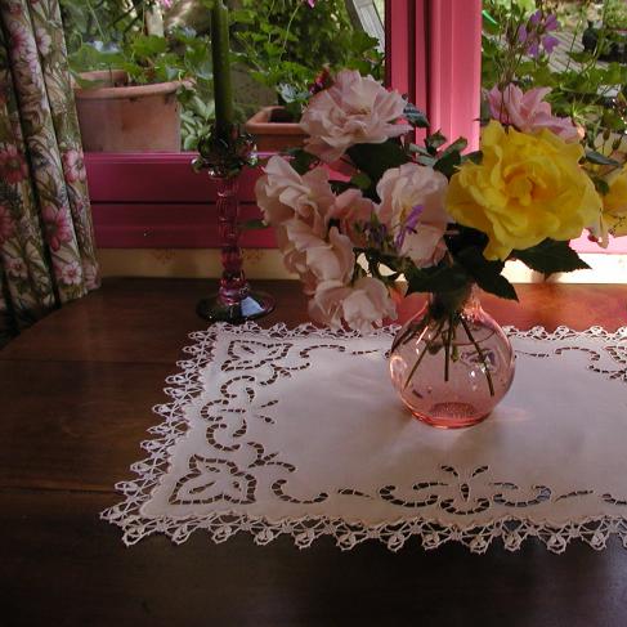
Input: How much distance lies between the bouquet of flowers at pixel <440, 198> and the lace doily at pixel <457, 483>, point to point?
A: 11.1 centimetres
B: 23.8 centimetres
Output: B
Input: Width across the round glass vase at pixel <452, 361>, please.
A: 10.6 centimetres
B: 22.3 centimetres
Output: A
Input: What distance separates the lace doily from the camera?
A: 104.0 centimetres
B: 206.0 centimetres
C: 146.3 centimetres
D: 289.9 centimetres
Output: A
